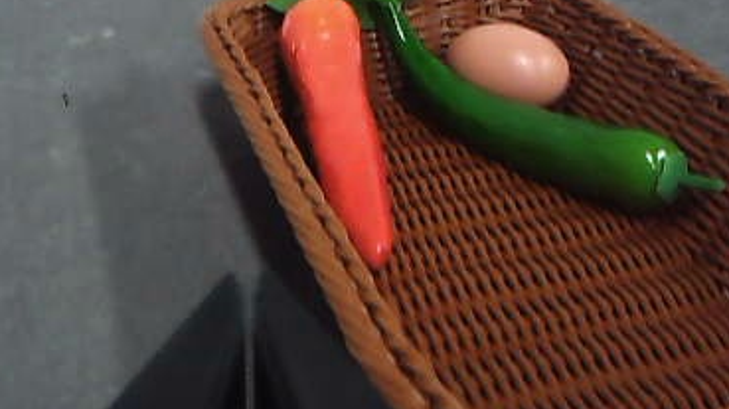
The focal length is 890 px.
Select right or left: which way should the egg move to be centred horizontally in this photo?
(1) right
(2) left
(2)
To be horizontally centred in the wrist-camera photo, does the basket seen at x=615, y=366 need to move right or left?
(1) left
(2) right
(1)
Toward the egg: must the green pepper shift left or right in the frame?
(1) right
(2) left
(2)
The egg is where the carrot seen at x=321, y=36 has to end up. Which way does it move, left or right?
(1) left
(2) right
(2)
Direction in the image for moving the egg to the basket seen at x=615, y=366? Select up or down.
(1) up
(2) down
(2)
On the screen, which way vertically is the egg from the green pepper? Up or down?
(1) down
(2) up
(2)
